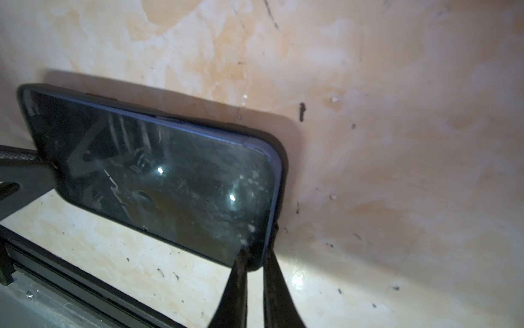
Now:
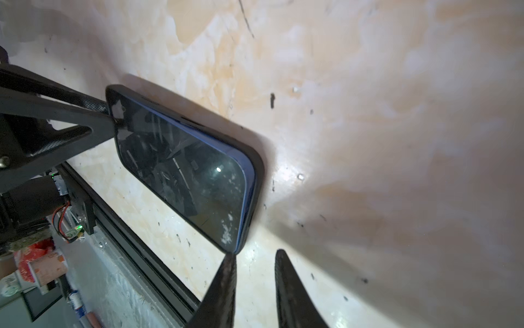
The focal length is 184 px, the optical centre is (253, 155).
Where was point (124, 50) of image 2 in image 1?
[38, 25]
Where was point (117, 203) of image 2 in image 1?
[51, 240]
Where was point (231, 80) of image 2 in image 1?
[241, 83]
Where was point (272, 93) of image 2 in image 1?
[302, 103]
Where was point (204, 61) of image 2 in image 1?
[195, 54]
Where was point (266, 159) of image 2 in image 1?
[290, 179]
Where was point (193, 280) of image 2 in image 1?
[184, 313]
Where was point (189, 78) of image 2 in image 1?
[170, 76]
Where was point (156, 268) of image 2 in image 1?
[128, 308]
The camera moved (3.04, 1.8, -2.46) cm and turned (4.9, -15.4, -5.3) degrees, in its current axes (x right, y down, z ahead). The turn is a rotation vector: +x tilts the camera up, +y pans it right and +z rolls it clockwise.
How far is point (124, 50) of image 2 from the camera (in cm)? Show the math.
In image 1: (38, 25)
Lens distortion: small, but non-square pixels can throw off triangulation
Depth by eye ~ 15.2 cm
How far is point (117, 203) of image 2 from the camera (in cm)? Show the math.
In image 1: (51, 240)
Lens distortion: small
Corrected for the turn = (51, 240) rotated by (-4.9, 15.4, 5.3) degrees = (127, 225)
Shift in y = 225 - 203 = 22 px
Pixels from centre = 225 - 155 = 70 px
Depth = (focal length * move down - pixels from centre * move ahead) / shift = (184 * 1.8 - 70 * (-2.46)) / 22 = (331.2 - (-172.2)) / 22 = 503.4 / 22 = 22.9 cm
